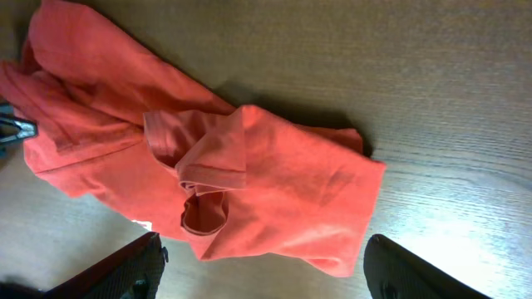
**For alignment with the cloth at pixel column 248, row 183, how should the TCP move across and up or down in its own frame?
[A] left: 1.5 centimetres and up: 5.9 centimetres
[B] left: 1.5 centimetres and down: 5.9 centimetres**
B

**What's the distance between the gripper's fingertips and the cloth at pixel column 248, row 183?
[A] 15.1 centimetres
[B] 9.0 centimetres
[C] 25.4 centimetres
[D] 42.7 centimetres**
A

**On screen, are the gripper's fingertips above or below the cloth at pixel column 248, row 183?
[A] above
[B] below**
B

